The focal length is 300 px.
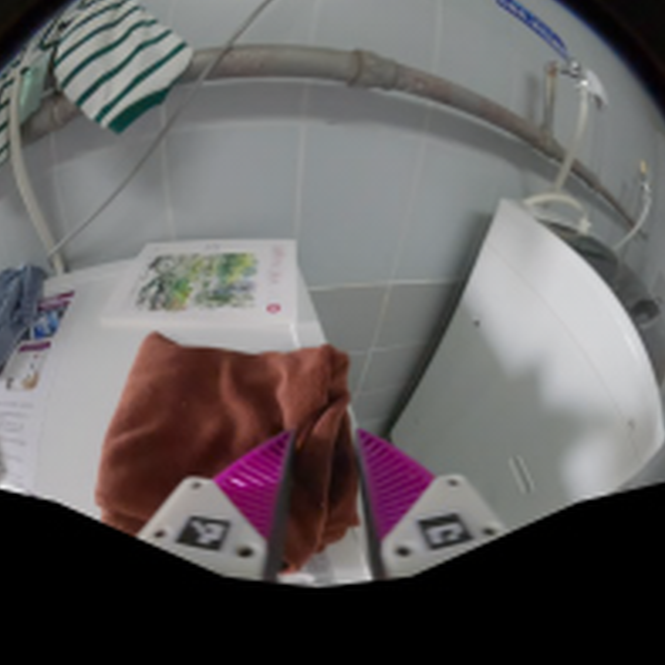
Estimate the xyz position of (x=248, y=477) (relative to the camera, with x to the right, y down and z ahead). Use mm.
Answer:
(-34, 60, 108)

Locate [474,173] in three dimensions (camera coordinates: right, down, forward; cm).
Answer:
(27.2, -29.4, 45.0)

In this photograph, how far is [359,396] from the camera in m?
0.874

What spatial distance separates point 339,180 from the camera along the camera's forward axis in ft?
1.346

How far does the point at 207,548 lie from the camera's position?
0.063 m

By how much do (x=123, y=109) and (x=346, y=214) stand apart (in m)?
0.373

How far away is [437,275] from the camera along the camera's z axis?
61.0cm

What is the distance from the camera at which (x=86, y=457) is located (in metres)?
0.164

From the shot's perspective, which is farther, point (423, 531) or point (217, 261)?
point (217, 261)

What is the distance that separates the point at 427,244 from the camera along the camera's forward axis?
0.543 m

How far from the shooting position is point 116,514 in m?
0.113

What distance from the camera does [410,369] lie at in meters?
0.848

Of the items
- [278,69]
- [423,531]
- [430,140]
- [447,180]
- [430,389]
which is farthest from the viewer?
[430,389]

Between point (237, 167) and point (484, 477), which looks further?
point (484, 477)

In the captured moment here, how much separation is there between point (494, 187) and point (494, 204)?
0.039 metres

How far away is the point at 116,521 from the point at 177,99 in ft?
1.485

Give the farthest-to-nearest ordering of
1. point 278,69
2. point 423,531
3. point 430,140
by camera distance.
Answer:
1. point 430,140
2. point 278,69
3. point 423,531

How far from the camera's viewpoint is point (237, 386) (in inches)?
7.92

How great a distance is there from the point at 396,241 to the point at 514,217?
0.738 feet

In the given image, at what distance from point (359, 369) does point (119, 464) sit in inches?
26.40

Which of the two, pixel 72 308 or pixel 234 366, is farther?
pixel 72 308

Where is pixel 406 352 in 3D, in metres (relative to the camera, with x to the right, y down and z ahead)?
(0.201, 0.055, 0.783)

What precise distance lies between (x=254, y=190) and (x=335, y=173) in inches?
4.89
